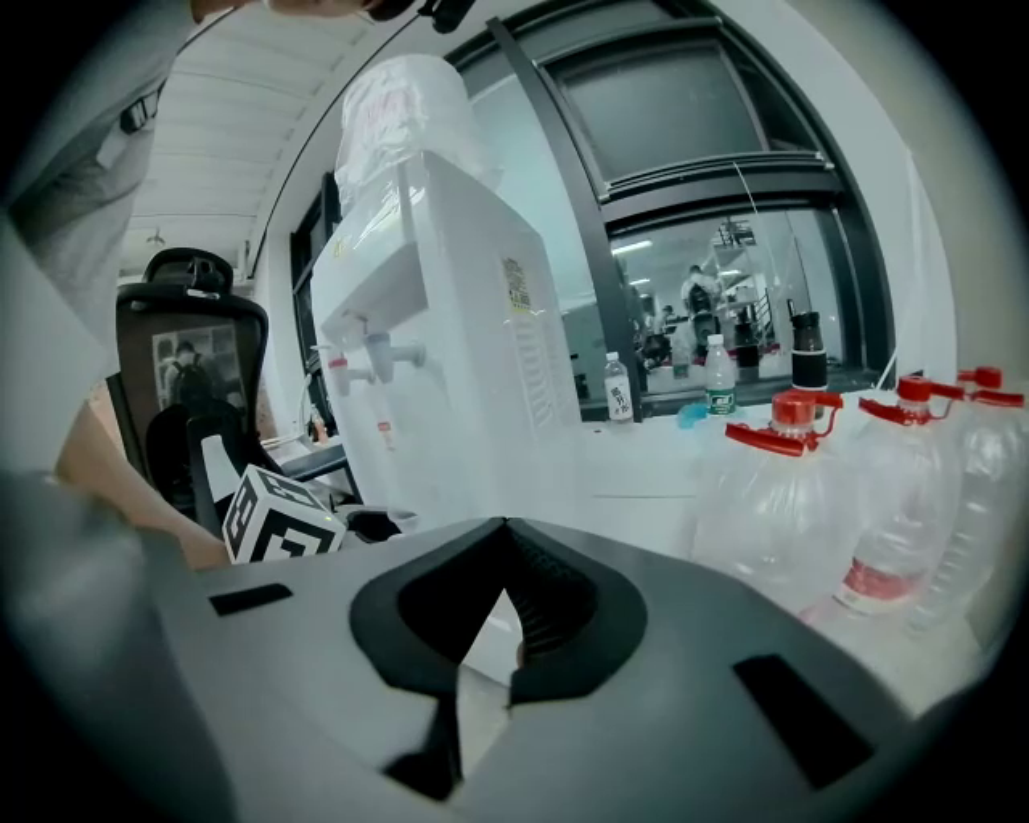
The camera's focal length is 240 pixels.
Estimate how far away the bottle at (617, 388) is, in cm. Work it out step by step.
Actual span ≈ 18.6 cm
Endpoints: (613, 352), (621, 422)
Span in pixels = sqrt((621 - 613)^2 + (422 - 352)^2) = 70 px
Depth = focal length * actual span / span in pixels = 240 * 18.6 / 70 = 63.8 cm
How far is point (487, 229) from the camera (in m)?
0.228
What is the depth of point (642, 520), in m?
0.421
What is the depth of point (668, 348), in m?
0.727
